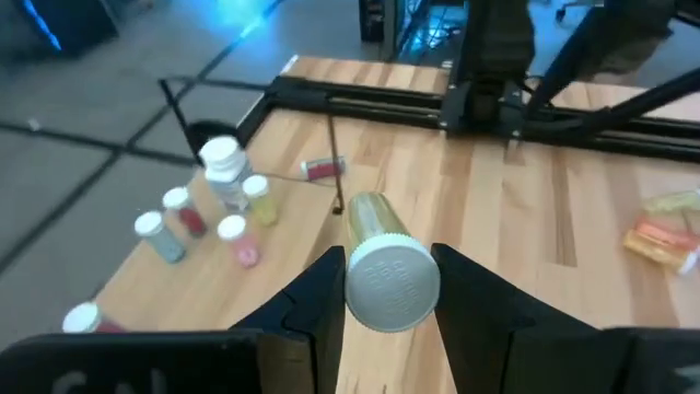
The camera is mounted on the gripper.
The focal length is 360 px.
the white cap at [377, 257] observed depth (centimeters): 9
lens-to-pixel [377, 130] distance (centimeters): 59
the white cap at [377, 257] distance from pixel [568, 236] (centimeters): 43
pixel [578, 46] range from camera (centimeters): 22
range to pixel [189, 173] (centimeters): 173
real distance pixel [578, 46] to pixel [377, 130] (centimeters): 38
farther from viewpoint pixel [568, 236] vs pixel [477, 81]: pixel [477, 81]
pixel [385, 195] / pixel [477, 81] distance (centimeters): 21
